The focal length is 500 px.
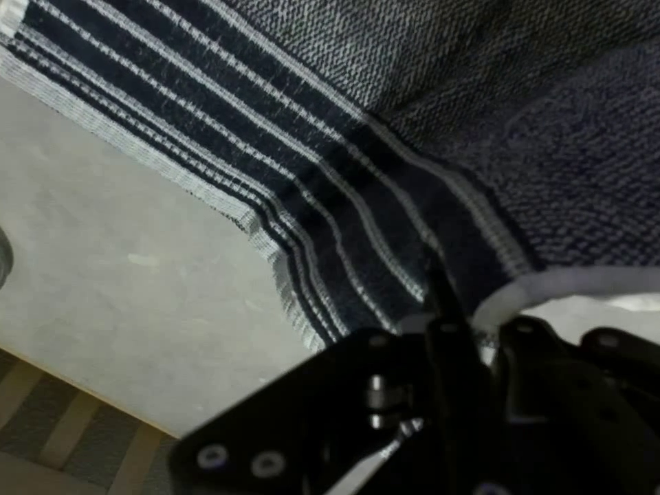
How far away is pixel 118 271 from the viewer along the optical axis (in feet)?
1.325

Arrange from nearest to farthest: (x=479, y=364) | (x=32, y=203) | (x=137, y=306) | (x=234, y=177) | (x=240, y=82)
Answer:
(x=479, y=364), (x=240, y=82), (x=234, y=177), (x=32, y=203), (x=137, y=306)

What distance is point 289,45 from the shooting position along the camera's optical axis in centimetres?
28.7

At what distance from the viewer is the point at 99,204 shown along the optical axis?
372mm

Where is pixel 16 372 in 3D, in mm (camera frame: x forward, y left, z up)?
(508, 300, -121)

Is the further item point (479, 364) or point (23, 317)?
point (23, 317)

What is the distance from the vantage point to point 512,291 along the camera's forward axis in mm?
134

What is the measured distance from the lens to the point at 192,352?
0.446 meters

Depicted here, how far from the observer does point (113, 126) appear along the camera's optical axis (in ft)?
1.076

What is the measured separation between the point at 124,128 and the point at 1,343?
0.873ft

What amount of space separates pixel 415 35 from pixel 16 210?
1.007 feet

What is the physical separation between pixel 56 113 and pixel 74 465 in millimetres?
326

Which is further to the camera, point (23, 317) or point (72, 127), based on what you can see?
point (23, 317)

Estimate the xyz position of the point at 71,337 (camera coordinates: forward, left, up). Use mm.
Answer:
(451, 221, -77)

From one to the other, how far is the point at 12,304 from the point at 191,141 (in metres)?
0.237

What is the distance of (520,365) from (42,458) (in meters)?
0.501

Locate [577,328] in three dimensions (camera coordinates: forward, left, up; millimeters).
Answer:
(382, -195, -64)

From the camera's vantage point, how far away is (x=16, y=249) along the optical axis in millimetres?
404

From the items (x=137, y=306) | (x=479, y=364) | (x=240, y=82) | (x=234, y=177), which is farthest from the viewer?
(x=137, y=306)

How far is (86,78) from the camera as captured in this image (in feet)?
1.019

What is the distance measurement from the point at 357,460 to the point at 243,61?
24.4cm

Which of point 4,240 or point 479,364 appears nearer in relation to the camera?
point 479,364

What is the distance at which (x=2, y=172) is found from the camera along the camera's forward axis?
367 millimetres
